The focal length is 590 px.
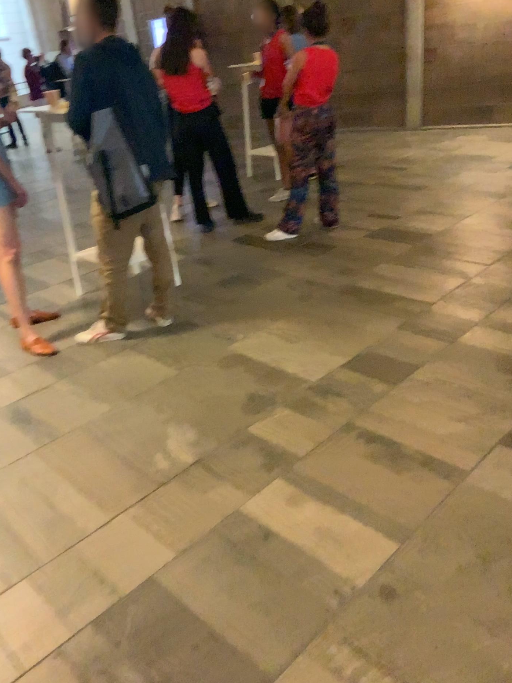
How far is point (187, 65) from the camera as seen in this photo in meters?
4.47

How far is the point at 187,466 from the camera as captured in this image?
2221 millimetres

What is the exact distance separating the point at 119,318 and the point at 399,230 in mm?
2286

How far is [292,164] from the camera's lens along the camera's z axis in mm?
4451

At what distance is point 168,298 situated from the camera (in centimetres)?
354

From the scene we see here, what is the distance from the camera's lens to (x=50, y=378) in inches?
117

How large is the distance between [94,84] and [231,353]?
1449mm

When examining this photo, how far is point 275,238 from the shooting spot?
4.45 m

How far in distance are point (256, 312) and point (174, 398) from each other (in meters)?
0.94

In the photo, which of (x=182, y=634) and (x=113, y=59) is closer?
(x=182, y=634)

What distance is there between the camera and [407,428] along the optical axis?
2.29 meters

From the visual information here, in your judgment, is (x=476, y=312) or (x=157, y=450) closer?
(x=157, y=450)

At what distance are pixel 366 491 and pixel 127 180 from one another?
5.89 ft

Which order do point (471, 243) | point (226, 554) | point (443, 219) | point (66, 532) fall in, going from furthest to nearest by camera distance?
point (443, 219) > point (471, 243) > point (66, 532) > point (226, 554)

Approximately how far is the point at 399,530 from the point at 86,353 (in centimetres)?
199

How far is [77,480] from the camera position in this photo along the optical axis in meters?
2.21

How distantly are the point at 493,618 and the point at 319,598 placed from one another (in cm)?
45

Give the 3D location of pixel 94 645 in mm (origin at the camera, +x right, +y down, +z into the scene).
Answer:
(-431, 811, 1580)

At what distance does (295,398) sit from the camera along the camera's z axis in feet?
8.40

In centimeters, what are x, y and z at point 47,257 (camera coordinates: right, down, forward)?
(-173, -70, 486)

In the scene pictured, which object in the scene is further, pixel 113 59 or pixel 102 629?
pixel 113 59

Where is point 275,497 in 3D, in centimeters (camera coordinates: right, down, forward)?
(7, 53, 203)

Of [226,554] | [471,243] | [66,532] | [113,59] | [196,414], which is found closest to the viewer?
[226,554]
